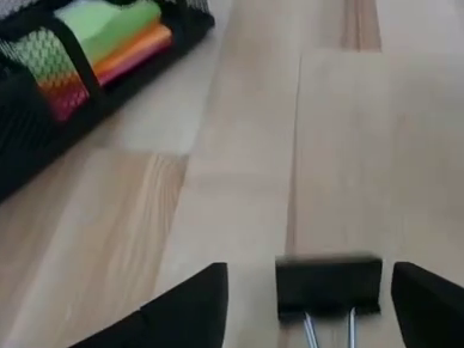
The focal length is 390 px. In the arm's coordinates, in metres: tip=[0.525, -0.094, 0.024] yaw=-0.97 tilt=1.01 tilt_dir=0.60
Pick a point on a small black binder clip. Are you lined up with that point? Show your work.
Small black binder clip: at (329, 288)
Going straight down, the gripper lands at: (309, 311)
Offset right in the picture ≈ 0.007 m
Offset up in the picture ≈ 0.006 m
Picture right, in the arm's axes = (cos(yaw), sin(yaw)) = (cos(-0.97), sin(-0.97)) = (0.565, -0.825)
Picture up, in the arm's axes = (-sin(yaw), cos(yaw)) = (0.825, 0.565)
Move = offset right * picture right + offset up * picture up = 0.007 * (0.565, -0.825) + 0.006 * (0.825, 0.565) = (0.009, -0.002) m
Goal = tip + move = (0.525, -0.094) + (0.009, -0.002) = (0.534, -0.096) m
Length of the move = sqrt(0.009^2 + (-0.002)^2) = 0.009 m
Lined up (within 0.02 m)? 0.009 < 0.02, so yes
